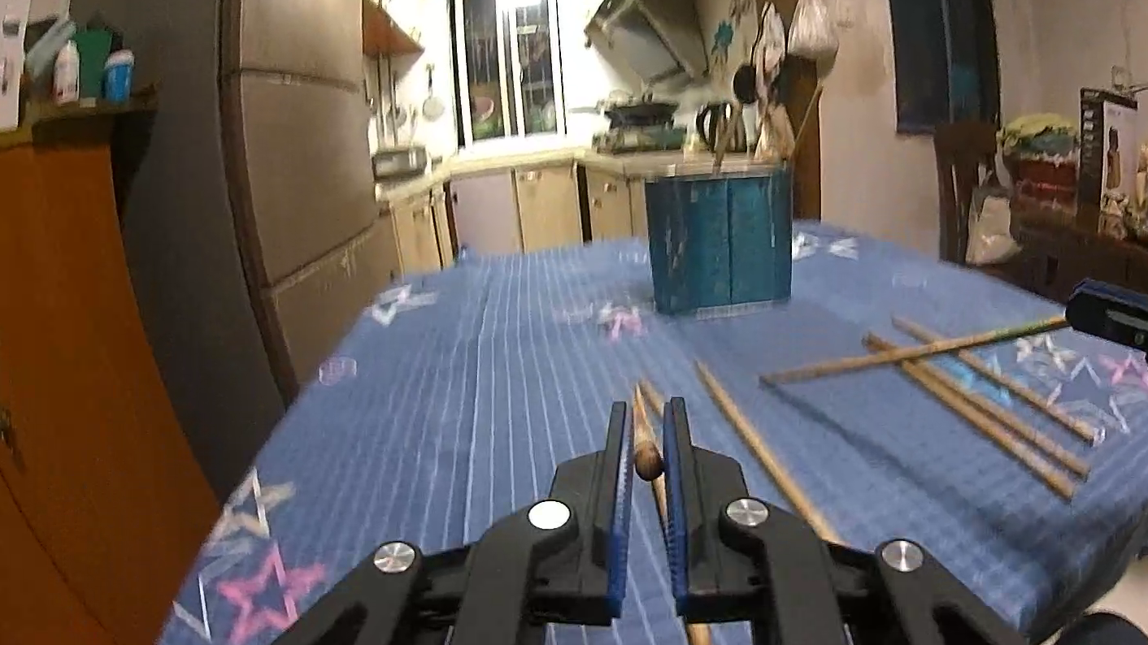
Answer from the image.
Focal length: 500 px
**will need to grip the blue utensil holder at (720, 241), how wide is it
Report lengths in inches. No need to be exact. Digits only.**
6

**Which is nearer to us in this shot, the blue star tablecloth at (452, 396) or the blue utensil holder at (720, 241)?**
blue star tablecloth

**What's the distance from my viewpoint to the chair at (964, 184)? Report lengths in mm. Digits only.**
1646

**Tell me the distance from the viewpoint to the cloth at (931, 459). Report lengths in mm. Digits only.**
247

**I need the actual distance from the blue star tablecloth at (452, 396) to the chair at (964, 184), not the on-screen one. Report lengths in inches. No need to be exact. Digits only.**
77

